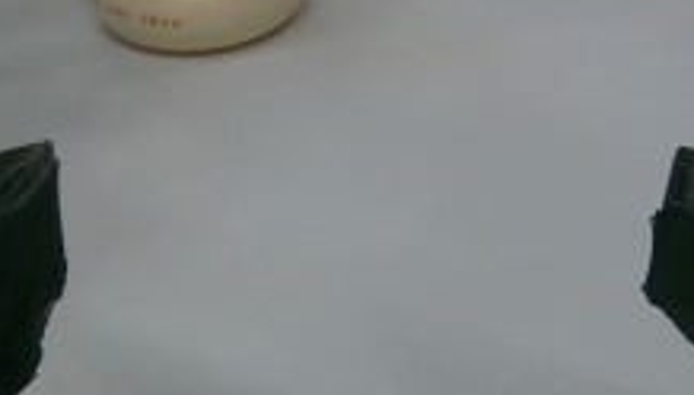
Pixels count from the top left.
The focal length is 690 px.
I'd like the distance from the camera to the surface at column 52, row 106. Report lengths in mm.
Depth: 267 millimetres.
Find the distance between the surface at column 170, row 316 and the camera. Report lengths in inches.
The depth is 7.6 inches.
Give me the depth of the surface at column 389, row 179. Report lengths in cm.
Somewhere near 23.7 centimetres.
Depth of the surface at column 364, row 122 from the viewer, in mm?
The camera is 261 millimetres from the surface at column 364, row 122.
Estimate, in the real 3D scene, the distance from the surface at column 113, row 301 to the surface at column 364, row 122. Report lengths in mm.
Approximately 114 millimetres.
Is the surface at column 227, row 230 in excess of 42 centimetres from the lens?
No
